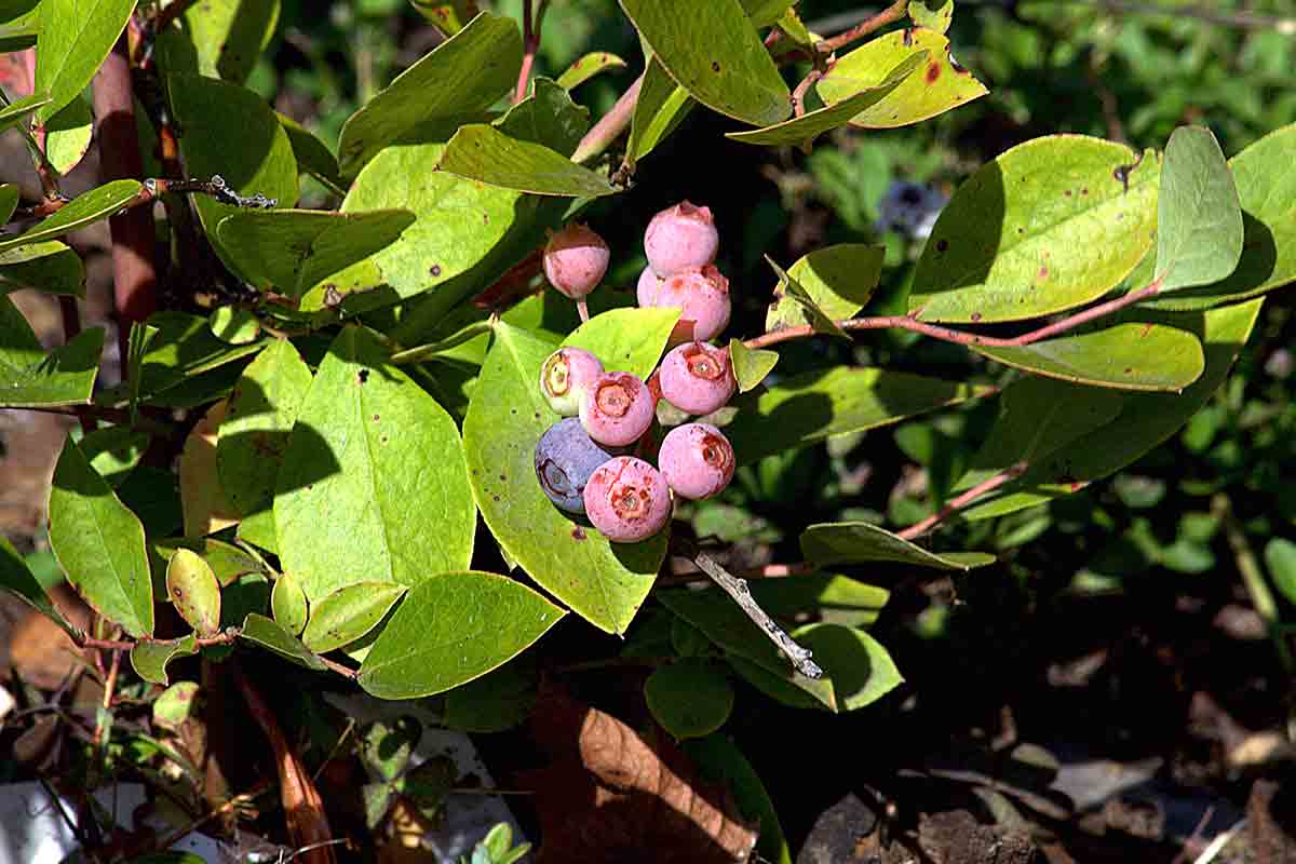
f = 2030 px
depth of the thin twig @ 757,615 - 26 centimeters
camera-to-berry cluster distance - 26 centimeters
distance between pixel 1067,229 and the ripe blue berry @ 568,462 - 8 centimeters
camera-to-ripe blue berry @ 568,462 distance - 27 centimeters
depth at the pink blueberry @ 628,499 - 26 centimeters
